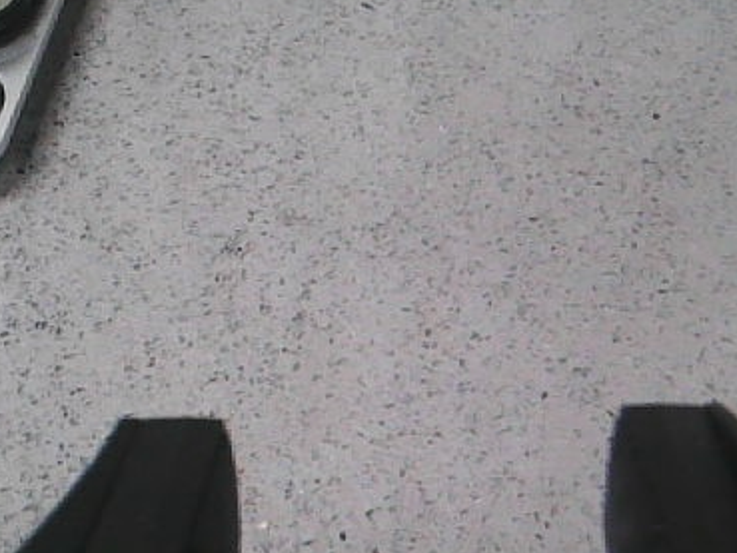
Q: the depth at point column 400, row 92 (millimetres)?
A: I'd say 378 millimetres.
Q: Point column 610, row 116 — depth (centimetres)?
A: It's roughly 37 centimetres from the lens.
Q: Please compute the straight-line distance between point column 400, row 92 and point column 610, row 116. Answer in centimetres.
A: I'd say 8 centimetres.
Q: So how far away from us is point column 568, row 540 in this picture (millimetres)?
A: Around 279 millimetres.
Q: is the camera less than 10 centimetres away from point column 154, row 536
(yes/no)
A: yes
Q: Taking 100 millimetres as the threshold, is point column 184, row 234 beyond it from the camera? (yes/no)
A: yes
